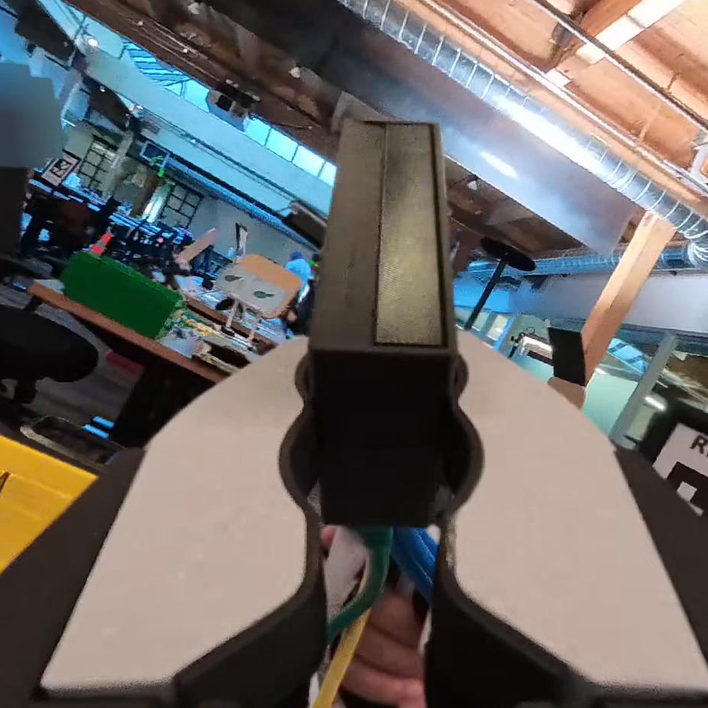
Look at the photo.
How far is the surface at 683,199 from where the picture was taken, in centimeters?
About 382.7 centimeters.
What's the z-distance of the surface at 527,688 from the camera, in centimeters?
Somewhere near 6.3 centimeters.
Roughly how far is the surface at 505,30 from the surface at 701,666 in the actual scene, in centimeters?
Estimated: 468.8 centimeters.
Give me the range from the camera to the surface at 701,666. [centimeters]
The depth is 6.0 centimeters.
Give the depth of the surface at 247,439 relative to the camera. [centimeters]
That's 9.6 centimeters.
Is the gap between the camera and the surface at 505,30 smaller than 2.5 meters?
No
